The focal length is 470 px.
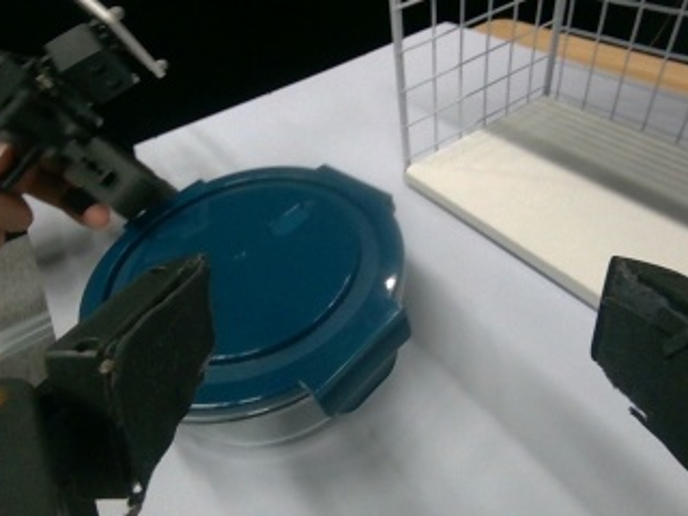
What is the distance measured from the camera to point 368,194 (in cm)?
22.9

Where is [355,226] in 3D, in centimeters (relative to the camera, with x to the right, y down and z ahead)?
(0.6, -1.4, 21.4)

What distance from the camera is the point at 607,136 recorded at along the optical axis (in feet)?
1.09

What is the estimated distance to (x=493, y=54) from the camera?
0.49 metres

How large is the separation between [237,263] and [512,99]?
0.30 meters

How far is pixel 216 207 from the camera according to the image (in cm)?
24.0

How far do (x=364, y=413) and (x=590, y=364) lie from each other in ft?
0.37

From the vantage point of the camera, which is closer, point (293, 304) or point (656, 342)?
point (656, 342)

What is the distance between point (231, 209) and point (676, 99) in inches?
14.56

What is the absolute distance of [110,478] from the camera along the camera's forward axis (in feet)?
0.21

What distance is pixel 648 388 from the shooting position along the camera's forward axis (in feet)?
0.26

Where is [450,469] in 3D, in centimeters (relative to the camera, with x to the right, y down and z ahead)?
(4.6, 9.1, 20.0)

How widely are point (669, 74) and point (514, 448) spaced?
15.18 inches

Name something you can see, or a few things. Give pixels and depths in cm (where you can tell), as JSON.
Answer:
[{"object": "white wire basket rack", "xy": [482, 97]}, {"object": "dark blue clip lid", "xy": [256, 282], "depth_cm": 20.0}]

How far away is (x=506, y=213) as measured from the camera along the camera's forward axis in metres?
0.29

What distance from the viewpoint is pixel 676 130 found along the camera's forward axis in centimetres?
33.8

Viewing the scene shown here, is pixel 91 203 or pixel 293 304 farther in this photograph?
pixel 91 203
